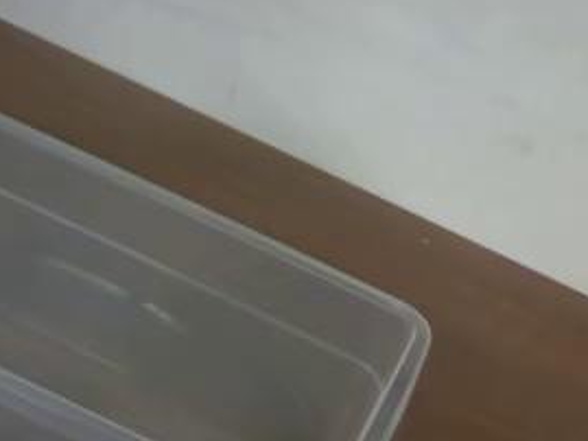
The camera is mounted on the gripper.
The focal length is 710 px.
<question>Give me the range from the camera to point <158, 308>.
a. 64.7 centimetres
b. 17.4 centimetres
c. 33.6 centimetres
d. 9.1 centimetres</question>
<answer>c</answer>
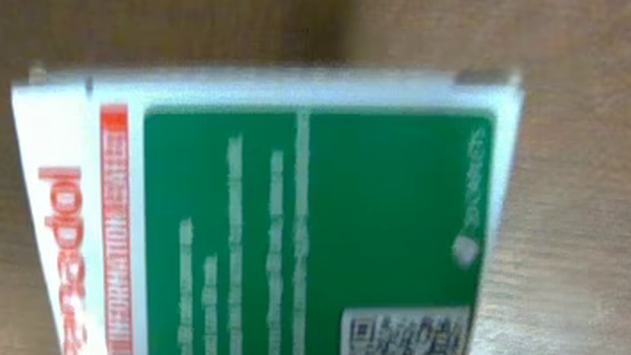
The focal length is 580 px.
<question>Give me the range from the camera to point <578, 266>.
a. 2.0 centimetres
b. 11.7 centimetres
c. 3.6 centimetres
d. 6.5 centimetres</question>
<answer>b</answer>
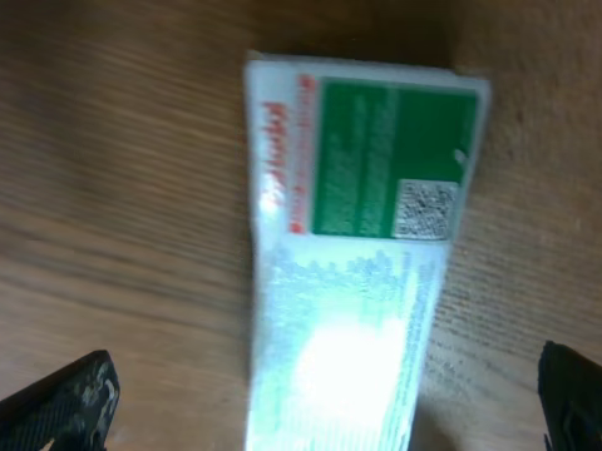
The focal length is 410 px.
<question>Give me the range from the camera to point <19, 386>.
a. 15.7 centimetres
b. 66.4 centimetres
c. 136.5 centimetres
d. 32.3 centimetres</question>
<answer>a</answer>
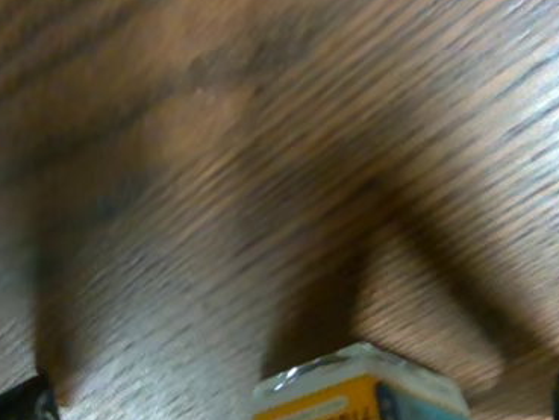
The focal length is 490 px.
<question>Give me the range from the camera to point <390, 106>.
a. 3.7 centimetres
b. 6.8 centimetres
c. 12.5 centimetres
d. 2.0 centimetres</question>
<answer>b</answer>
